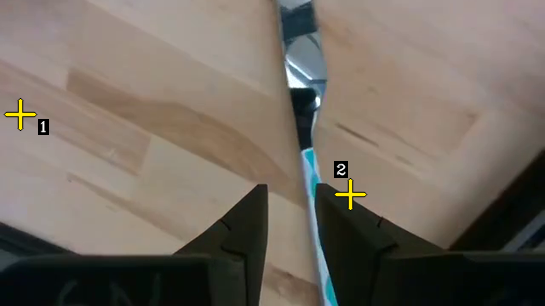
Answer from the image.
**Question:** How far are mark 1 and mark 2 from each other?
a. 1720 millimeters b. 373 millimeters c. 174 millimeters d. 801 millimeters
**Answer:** c

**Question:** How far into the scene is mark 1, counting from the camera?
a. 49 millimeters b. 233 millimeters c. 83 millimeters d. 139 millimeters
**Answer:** d

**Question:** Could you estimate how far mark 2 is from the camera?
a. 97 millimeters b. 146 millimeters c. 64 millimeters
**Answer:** b

